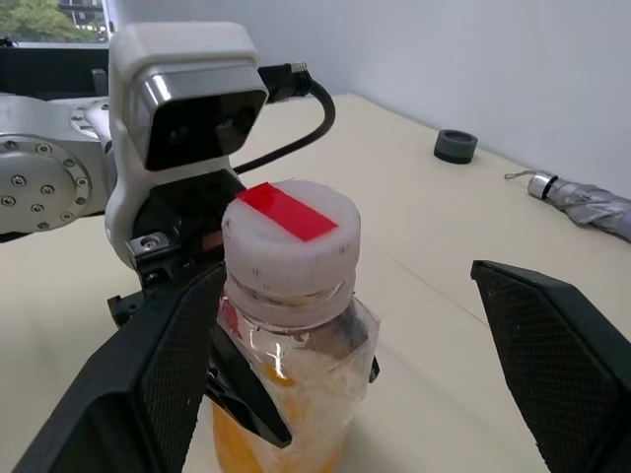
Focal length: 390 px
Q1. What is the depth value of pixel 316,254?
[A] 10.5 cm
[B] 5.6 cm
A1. [A] 10.5 cm

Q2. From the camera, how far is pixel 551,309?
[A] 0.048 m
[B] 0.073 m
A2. [B] 0.073 m

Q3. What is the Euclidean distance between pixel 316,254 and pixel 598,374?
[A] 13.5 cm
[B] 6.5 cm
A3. [B] 6.5 cm

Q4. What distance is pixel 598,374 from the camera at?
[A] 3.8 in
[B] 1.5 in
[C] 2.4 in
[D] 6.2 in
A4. [C] 2.4 in

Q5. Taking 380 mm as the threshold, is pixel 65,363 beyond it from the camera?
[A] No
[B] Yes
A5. [A] No

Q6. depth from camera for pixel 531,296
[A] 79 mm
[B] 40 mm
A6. [A] 79 mm

